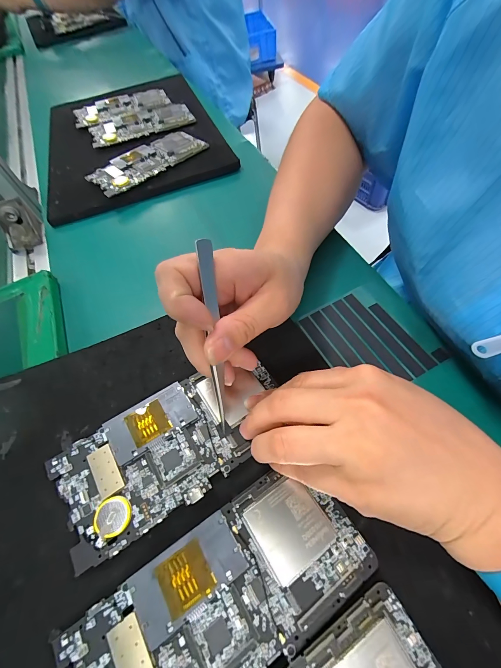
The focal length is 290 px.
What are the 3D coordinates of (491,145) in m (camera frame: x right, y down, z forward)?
(0.147, -0.115, 0.174)

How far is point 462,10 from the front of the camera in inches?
6.30

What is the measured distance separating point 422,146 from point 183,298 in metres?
0.206

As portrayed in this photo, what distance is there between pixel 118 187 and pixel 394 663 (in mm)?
461

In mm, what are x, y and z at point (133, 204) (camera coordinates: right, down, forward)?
(-147, -163, 360)

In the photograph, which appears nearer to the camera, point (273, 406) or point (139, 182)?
point (273, 406)

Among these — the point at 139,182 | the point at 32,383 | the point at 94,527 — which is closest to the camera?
the point at 94,527

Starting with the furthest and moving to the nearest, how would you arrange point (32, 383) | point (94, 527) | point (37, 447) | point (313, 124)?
point (313, 124)
point (32, 383)
point (37, 447)
point (94, 527)

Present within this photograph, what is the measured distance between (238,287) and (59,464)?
16.2 cm

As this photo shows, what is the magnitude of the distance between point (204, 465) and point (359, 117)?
0.332m

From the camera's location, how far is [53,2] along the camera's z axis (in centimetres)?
73.1

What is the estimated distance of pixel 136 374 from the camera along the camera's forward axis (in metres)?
0.228

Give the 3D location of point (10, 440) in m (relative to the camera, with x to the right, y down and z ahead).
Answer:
(-0.164, 0.073, 0.194)

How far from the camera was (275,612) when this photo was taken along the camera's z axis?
0.486 feet

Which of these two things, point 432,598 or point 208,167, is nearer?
point 432,598

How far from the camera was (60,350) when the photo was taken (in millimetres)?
247

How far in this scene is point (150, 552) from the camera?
162mm

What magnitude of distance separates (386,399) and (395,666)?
0.408ft

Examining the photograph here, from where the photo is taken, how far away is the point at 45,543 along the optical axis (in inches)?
6.43

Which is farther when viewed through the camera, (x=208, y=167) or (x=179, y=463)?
(x=208, y=167)

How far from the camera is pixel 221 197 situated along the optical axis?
38.2cm

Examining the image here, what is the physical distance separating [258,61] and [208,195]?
6.957 feet

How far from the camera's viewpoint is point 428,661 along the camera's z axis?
138mm
